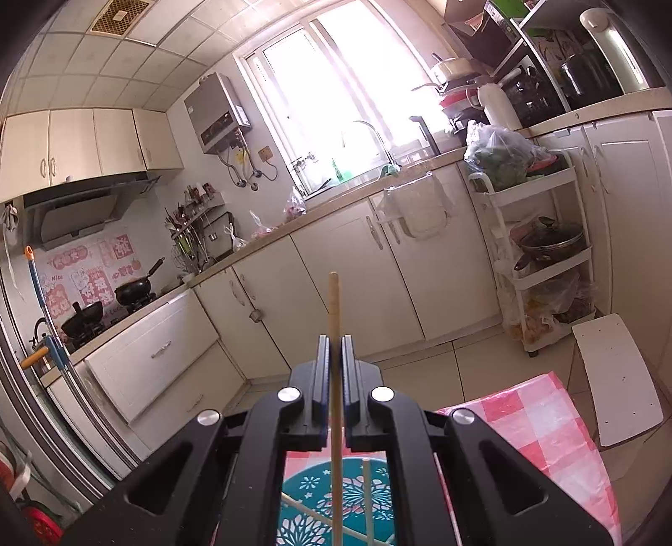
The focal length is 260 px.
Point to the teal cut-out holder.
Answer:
[353,516]

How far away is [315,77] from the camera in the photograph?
1346mm

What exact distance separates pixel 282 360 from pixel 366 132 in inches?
56.54

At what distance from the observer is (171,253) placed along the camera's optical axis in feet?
5.83

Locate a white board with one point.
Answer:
[618, 378]

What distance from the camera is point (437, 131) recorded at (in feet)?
4.04

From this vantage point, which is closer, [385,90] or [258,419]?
[258,419]

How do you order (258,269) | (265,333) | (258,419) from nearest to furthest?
(258,419) < (258,269) < (265,333)

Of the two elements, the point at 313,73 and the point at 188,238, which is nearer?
the point at 313,73

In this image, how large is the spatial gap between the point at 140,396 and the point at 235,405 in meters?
0.64

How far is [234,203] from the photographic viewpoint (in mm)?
1672

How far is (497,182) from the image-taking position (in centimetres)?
60.4

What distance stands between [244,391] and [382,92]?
6.777ft

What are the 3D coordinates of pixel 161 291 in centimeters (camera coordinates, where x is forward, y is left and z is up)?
(161.6, 130.2, -7.7)

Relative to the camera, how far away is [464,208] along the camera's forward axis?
0.86 m

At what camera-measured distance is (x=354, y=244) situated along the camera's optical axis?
1.03 meters

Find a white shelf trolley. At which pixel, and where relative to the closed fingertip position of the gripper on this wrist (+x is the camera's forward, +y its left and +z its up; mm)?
[542,261], offset (519, -678, 102)

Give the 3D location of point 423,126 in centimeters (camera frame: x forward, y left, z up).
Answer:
(114.5, -47.0, 82.4)

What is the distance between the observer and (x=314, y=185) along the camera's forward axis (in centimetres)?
158.7

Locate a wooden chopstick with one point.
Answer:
(334, 307)

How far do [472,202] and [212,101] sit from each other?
5.495 ft
